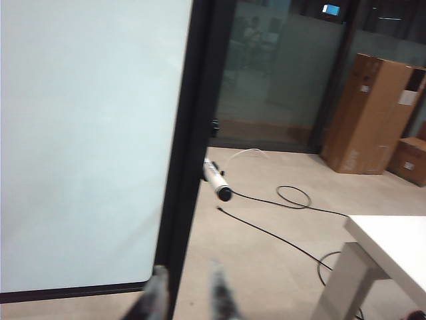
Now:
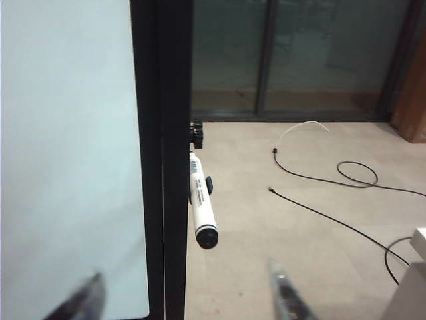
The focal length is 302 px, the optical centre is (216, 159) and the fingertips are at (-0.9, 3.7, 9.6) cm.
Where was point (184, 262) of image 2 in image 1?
[189, 227]
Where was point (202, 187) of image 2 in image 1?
[212, 166]
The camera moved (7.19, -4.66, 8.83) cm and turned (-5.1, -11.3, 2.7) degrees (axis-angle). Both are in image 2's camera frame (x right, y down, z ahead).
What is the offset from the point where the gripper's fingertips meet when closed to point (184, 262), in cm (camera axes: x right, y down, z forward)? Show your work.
In image 1: (189, 227)
Lens distortion: small
With the camera's turn undone = (189, 227) rotated by (5.1, 11.3, -2.7) degrees = (251, 199)
Disparity in x = 251 - 184 = 67 px
Pixels from centre = 251 - 216 = 35 px
Depth = (focal length × move right - pixels from centre × move ahead) / disparity = (302 × 7.19 - 35 × 8.83) / 67 = (2171.38 - 309.05) / 67 = 1862.33 / 67 = 27.8 cm
Right of the camera = (x - centre x) × depth / focal length = (184 - 216) × 27.8 / 302 = -2.9 cm
Down from the camera = (y - centre y) × depth / focal length = (262 - 159) × 27.8 / 302 = 9.5 cm
From the fingertips = (right, down, depth) - fingertips = (-2.9, 9.5, 27.8) - (-0.9, 3.7, 9.6) = (-2.0, 5.8, 18.2) cm
Is that point where the fingertips would close? no
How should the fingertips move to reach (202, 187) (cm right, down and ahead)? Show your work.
In image 1: (212, 166)
Lens distortion: small
With the camera's turn undone = (212, 166) rotated by (5.1, 11.3, -2.7) degrees = (272, 138)
Disparity in x = 272 - 202 = 70 px
Pixels from centre = 272 - 216 = 56 px
Depth = (focal length × move right - pixels from centre × move ahead) / disparity = (302 × 7.19 - 56 × 8.83) / 70 = (2171.38 - 494.48) / 70 = 1676.9 / 70 = 24.0 cm
Right of the camera = (x - centre x) × depth / focal length = (202 - 216) × 24.0 / 302 = -1.1 cm
Down from the camera = (y - centre y) × depth / focal length = (187 - 159) × 24.0 / 302 = 2.2 cm
From the fingertips = (right, down, depth) - fingertips = (-1.1, 2.2, 24.0) - (-0.9, 3.7, 9.6) = (-0.2, -1.5, 14.4) cm
Is that point where the fingertips would close? no
